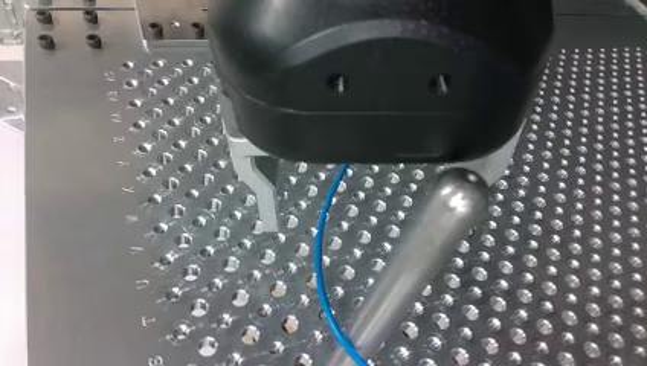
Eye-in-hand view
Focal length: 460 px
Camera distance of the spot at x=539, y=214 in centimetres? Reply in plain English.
In this image, the depth of the spot at x=539, y=214 is roughly 32.3 cm.
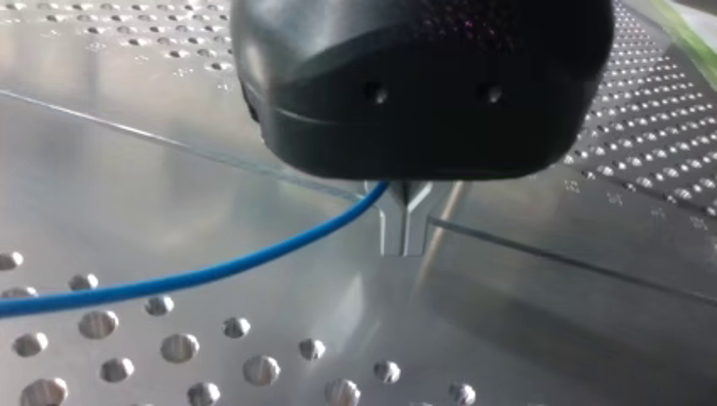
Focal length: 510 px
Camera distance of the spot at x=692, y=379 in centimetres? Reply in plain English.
In this image, the depth of the spot at x=692, y=379 is roughly 15.5 cm.
